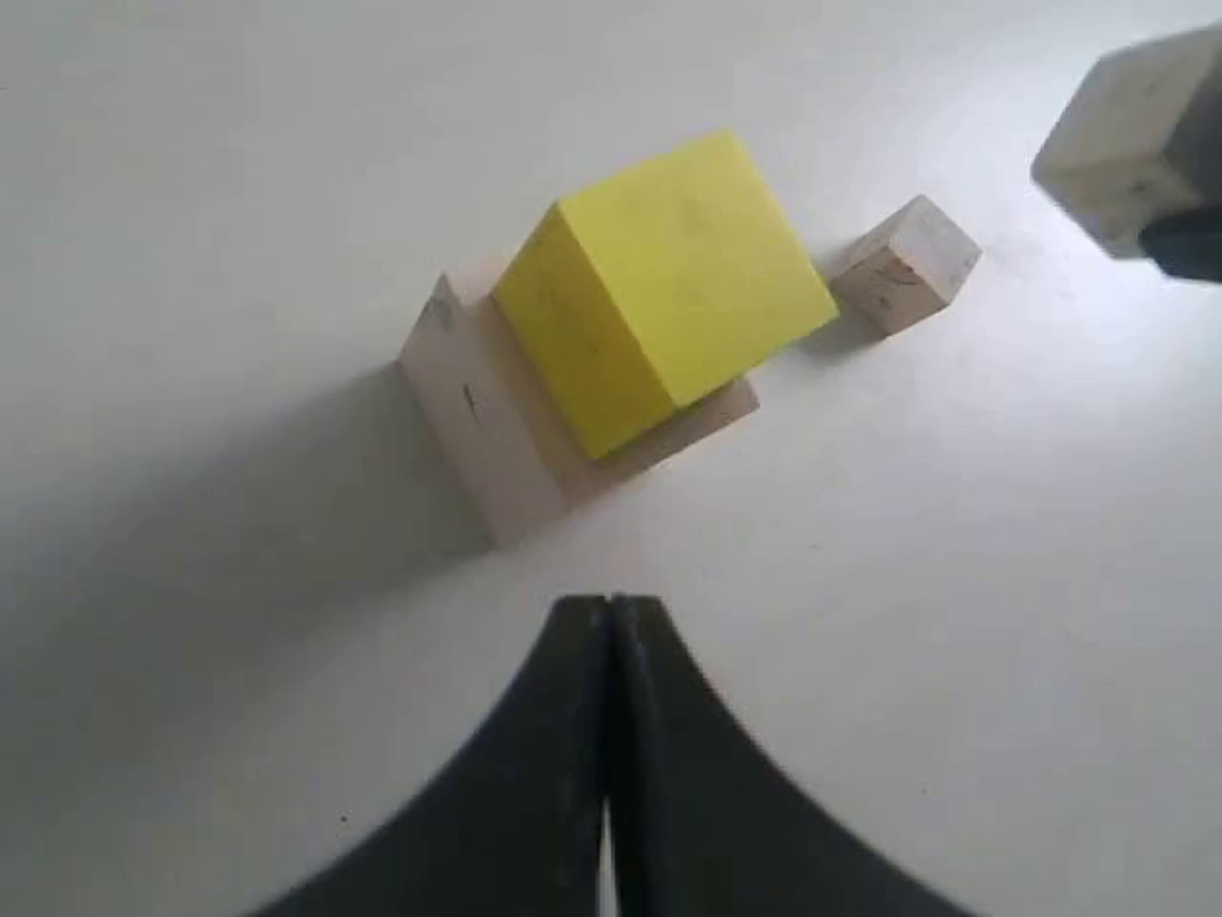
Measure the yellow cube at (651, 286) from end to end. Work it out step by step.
Real size: about 8.1 cm
Endpoints: (531, 358), (779, 210)
Size in pixels = sqrt((779 - 531)^2 + (358 - 210)^2) = 289 px
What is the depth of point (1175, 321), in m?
0.52
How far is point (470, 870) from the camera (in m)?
0.06
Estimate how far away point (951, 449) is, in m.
0.44
